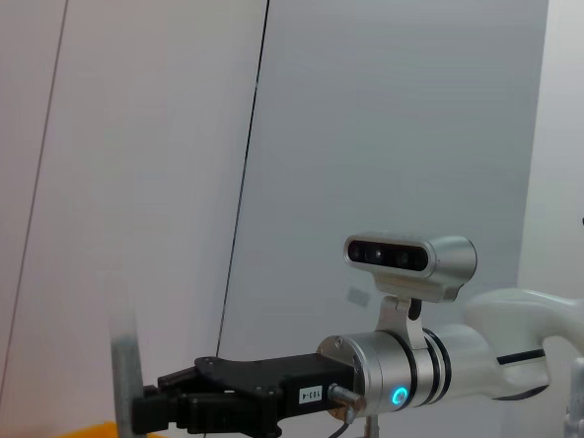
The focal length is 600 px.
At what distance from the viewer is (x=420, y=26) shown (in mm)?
851

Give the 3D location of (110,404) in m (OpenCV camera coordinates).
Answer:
(-0.196, 0.202, 0.654)

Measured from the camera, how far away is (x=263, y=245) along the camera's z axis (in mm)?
881

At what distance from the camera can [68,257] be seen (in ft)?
1.86

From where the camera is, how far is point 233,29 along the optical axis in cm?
82.9

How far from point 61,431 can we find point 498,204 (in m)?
0.58

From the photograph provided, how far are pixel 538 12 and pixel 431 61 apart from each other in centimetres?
14.8

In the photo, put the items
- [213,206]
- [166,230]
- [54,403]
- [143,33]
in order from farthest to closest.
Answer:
1. [213,206]
2. [166,230]
3. [143,33]
4. [54,403]

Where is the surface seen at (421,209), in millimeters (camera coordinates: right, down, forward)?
(177, -13, 825)

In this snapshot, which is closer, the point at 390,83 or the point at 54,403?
the point at 54,403

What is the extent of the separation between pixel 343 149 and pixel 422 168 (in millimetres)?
115

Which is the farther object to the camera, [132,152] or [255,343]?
[255,343]

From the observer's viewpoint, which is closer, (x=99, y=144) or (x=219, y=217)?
(x=99, y=144)

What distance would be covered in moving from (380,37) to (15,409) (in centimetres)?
65.7

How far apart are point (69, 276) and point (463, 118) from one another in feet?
1.78

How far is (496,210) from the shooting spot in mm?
799

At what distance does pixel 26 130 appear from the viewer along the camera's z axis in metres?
0.51

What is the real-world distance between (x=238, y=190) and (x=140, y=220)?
24.4 centimetres

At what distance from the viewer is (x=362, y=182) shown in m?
0.85

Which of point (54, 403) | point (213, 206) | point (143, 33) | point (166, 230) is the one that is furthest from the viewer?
point (213, 206)

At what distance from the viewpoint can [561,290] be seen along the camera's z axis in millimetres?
2429

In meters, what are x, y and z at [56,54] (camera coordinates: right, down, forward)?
(-0.207, -0.145, 0.533)

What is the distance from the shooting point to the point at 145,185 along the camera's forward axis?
67.2cm
